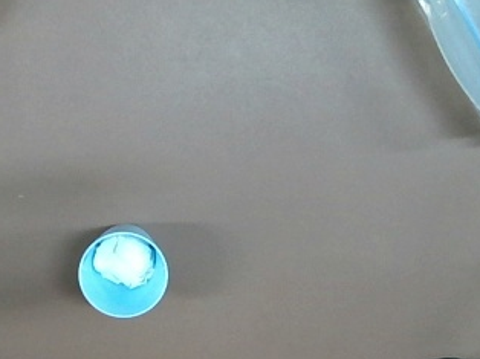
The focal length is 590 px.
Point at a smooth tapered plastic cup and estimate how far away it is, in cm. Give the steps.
Location: (116, 300)
Edges: (92, 305), (154, 243)
Apparent size = √((154 - 92)² + (305 - 243)²) = 88 px
Actual size ≈ 8.3 cm
Depth = focal length · actual size / apparent size = 590 · 8.3 / 88 = 55.6 cm
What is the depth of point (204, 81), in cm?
54.9
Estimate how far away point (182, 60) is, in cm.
54.4
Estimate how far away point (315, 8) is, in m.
0.534
